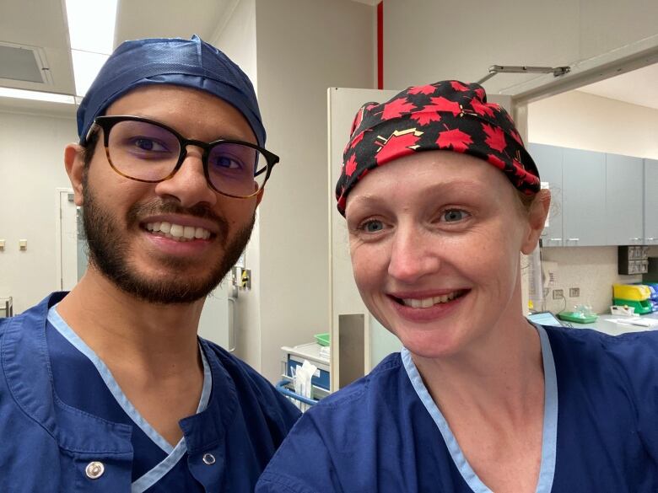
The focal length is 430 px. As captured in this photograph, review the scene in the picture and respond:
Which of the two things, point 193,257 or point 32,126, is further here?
point 32,126

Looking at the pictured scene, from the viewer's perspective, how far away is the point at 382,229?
75 cm

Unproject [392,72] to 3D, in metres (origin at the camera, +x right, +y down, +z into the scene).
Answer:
(0.46, -1.25, 3.08)

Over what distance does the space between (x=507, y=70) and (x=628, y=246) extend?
11.8 feet

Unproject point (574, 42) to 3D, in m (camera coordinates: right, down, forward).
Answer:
(1.07, -0.89, 1.85)

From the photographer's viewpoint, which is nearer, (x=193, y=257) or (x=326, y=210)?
(x=193, y=257)

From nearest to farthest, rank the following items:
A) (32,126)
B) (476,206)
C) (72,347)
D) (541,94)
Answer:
(476,206) → (72,347) → (541,94) → (32,126)

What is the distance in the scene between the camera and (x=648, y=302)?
4258 mm

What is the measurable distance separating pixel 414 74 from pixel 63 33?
8.30ft

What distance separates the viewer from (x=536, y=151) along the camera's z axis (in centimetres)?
351

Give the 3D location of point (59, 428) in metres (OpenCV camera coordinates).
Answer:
(-0.49, 0.33, 0.77)

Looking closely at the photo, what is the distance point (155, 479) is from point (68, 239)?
19.0 feet

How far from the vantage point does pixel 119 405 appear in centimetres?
87

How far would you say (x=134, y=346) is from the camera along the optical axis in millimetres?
959

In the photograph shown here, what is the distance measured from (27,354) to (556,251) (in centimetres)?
422

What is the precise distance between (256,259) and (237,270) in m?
0.43

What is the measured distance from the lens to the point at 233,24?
3.20 metres

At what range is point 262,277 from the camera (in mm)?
2791

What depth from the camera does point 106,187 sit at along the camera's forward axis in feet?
2.94

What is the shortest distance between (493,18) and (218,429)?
91.4 inches

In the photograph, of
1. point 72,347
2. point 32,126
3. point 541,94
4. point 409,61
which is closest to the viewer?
point 72,347

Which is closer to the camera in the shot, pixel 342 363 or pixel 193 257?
pixel 193 257

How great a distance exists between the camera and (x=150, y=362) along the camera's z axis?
971 mm
